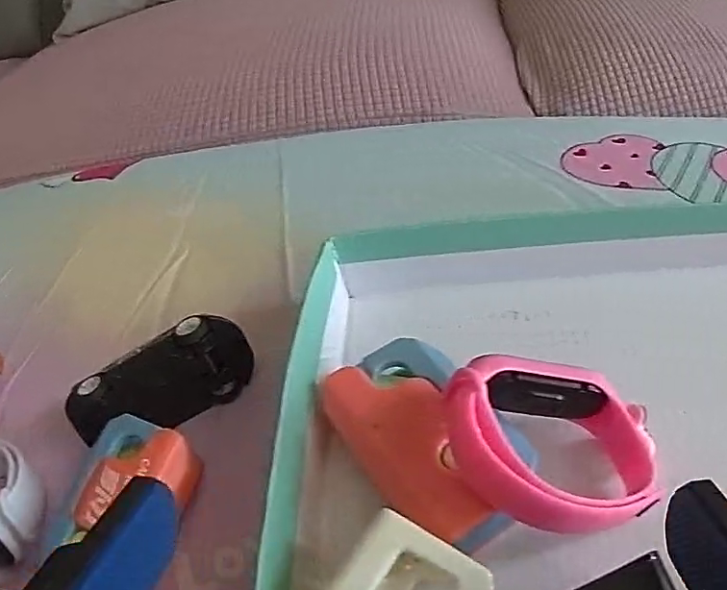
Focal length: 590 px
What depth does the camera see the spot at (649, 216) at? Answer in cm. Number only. 20.4
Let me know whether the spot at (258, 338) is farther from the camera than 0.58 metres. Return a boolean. False
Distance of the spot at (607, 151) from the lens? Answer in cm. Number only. 29.2
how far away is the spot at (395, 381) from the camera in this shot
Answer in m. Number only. 0.186
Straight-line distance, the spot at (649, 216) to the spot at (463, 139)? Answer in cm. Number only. 14.2
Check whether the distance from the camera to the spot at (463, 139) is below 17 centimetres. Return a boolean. False
